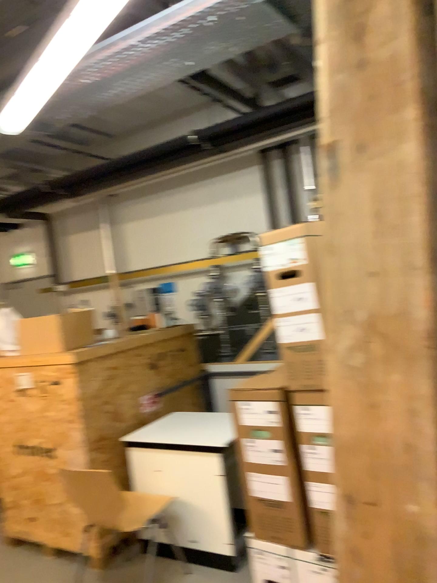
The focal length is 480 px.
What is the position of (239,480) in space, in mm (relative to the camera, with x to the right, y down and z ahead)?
(111, 1005, 2490)

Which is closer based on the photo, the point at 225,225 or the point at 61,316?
the point at 61,316

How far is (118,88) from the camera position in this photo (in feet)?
9.25

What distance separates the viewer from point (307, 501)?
1869mm

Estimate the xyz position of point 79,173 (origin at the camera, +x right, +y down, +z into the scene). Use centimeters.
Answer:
(-124, -101, 436)

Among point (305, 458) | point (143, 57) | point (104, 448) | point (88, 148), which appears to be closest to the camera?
point (305, 458)

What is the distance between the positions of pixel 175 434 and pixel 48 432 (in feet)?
2.74

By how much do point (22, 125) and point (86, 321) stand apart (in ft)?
4.41

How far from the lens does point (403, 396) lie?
997 millimetres

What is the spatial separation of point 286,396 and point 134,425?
1799mm

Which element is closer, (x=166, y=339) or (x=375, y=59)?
(x=375, y=59)

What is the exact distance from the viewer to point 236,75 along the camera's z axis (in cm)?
310

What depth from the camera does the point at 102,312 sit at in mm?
3406

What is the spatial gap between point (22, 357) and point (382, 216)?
2731 mm

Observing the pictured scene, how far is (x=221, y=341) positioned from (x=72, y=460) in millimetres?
1453

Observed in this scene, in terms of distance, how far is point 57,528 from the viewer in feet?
10.3

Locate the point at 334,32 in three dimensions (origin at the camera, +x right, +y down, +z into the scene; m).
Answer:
(0.27, -0.58, 1.10)

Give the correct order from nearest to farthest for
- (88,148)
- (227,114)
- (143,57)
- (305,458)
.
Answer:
(305,458) → (143,57) → (227,114) → (88,148)

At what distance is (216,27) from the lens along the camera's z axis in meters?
2.25

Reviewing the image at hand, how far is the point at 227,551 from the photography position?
252 centimetres

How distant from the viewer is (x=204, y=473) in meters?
2.80

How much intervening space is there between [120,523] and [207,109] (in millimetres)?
2875

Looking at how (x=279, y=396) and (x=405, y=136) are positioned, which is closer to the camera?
(x=405, y=136)
